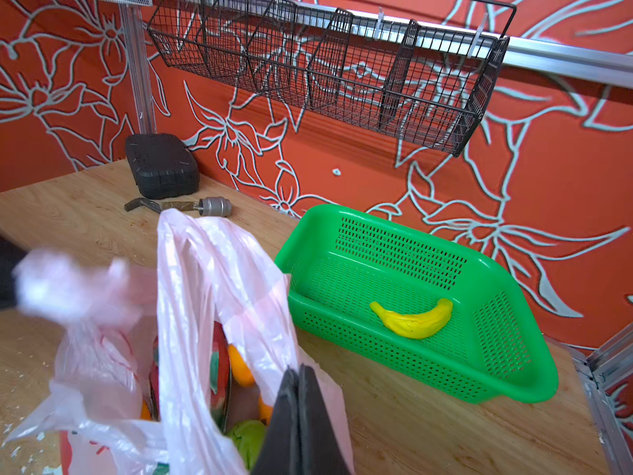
Operator: Please estimate how far the spot at x=448, y=420 lies from the spot at x=410, y=457. [centimeters] A rough figure will do. Reply in plain English.
Robot: Taking depth into account, the spot at x=448, y=420 and the spot at x=410, y=457 are 8 centimetres apart.
Operator: Does the spot at x=499, y=229 or the spot at x=389, y=447 sit farther from the camera? Reply in plain English.
Robot: Comparing how far the spot at x=499, y=229 and the spot at x=389, y=447 are from the camera, the farther is the spot at x=499, y=229.
Operator: What's the camera's distance to the spot at x=493, y=321 (centimeters)? A rough figure will do. Reply in plain English.
Robot: The distance from the camera to the spot at x=493, y=321 is 46 centimetres.
Operator: Less than 20 centimetres between the lens and the spot at x=395, y=382? Answer yes or no.
Robot: no
Operator: whats closer to the camera the spot at x=448, y=420 or the spot at x=292, y=21
Reply in plain English.
Robot: Comparing the spot at x=448, y=420 with the spot at x=292, y=21, the nearer to the camera is the spot at x=448, y=420.
Operator: Along the viewing direction, how far away is the spot at x=410, y=457 (centimeters)? A rough figure will do. Reply in plain English.
Robot: The distance from the camera to the spot at x=410, y=457 is 33 centimetres.
